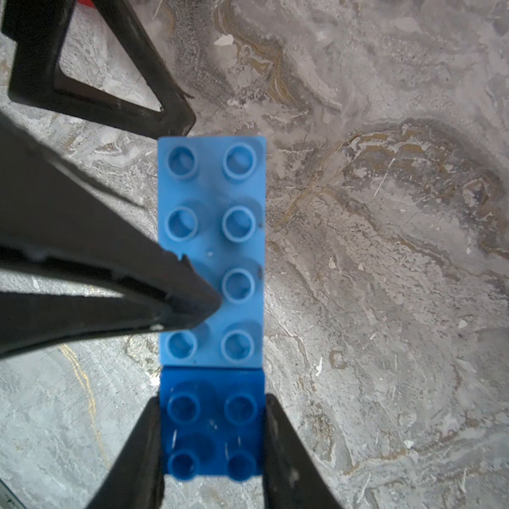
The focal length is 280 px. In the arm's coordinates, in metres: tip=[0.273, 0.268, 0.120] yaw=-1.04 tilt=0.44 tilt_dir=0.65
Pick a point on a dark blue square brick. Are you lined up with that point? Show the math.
Dark blue square brick: at (210, 434)
Going straight down, the gripper lands at: (215, 413)
Error right in the picture ≈ -0.001 m
Error up in the picture ≈ 0.001 m
Picture right, in the arm's axes = (cos(yaw), sin(yaw)) = (cos(-1.04), sin(-1.04)) = (0.506, -0.862)
Picture up, in the arm's axes = (-sin(yaw), cos(yaw)) = (0.862, 0.506)
Move = error right * picture right + error up * picture up = -0.001 * (0.506, -0.862) + 0.001 * (0.862, 0.506) = (0.000, 0.001) m
New position = tip + move = (0.273, 0.268) + (0.000, 0.001) = (0.273, 0.269) m
Distance to move = sqrt(0.000^2 + 0.001^2) = 0.001 m
Lined up (within 0.02 m)? 0.001 < 0.02, so yes
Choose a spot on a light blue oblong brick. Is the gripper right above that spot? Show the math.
Light blue oblong brick: at (239, 163)
Going straight down, the gripper lands at: (215, 413)
Error right in the picture ≈ 0.007 m
Error up in the picture ≈ 0.075 m
Picture right, in the arm's axes = (cos(yaw), sin(yaw)) = (cos(-1.04), sin(-1.04)) = (0.506, -0.862)
Picture up, in the arm's axes = (-sin(yaw), cos(yaw)) = (0.862, 0.506)
Move = error right * picture right + error up * picture up = 0.007 * (0.506, -0.862) + 0.075 * (0.862, 0.506) = (0.068, 0.032) m
New position = tip + move = (0.273, 0.268) + (0.068, 0.032) = (0.341, 0.300) m
Distance to move = sqrt(0.068^2 + 0.032^2) = 0.075 m
Lined up (within 0.02 m)? 0.075 >= 0.02, so no
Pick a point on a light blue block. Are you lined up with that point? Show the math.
Light blue block: at (241, 197)
Going straight down, the gripper lands at: (215, 413)
Error right in the picture ≈ 0.008 m
Error up in the picture ≈ 0.066 m
Picture right, in the arm's axes = (cos(yaw), sin(yaw)) = (cos(-1.04), sin(-1.04)) = (0.506, -0.862)
Picture up, in the arm's axes = (-sin(yaw), cos(yaw)) = (0.862, 0.506)
Move = error right * picture right + error up * picture up = 0.008 * (0.506, -0.862) + 0.066 * (0.862, 0.506) = (0.061, 0.027) m
New position = tip + move = (0.273, 0.268) + (0.061, 0.027) = (0.334, 0.295) m
Distance to move = sqrt(0.061^2 + 0.027^2) = 0.067 m
Lined up (within 0.02 m)? 0.067 >= 0.02, so no
